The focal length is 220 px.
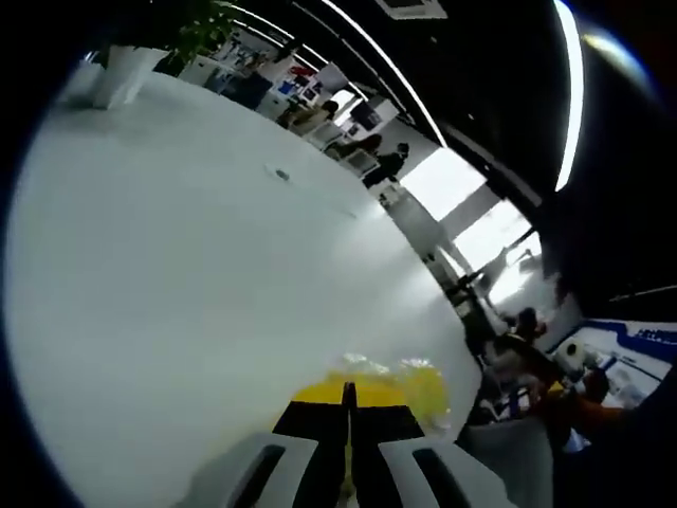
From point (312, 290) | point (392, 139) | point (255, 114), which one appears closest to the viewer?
point (312, 290)

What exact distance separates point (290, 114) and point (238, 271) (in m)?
3.26

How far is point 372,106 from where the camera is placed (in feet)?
15.84

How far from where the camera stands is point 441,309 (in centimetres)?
66.5

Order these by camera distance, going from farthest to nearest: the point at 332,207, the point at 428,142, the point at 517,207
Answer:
the point at 428,142, the point at 517,207, the point at 332,207

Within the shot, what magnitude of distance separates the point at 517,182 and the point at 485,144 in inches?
41.45

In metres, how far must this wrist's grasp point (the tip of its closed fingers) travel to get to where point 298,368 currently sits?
0.08

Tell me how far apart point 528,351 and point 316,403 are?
16.82 inches

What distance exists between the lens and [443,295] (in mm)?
836

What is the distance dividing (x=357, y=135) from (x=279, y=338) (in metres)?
3.86

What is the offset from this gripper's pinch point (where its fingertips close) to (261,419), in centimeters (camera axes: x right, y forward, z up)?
(-6.1, 0.4, -5.2)

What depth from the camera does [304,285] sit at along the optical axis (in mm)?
266

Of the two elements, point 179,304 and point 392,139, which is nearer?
point 179,304

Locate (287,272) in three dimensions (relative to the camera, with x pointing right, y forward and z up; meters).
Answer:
(-0.074, 0.257, 0.005)

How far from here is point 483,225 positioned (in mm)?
4207

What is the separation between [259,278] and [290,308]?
0.04 m

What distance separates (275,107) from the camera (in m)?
2.14

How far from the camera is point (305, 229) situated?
14.09 inches

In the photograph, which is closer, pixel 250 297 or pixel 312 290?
pixel 250 297

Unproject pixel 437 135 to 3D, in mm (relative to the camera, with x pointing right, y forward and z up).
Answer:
(2137, 4411, 3473)

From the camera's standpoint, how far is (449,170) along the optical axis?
4711 mm

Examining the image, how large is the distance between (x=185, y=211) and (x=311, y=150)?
2.615 ft

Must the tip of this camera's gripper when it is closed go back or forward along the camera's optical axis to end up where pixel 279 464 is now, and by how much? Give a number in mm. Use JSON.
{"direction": "back", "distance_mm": 80}

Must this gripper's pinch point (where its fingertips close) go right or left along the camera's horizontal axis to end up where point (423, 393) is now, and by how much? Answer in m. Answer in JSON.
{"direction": "right", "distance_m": 0.088}

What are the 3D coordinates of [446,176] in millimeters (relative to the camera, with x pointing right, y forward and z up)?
(2364, 4733, 2475)

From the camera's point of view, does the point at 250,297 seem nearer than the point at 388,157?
Yes

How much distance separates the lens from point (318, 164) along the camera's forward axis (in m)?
0.74
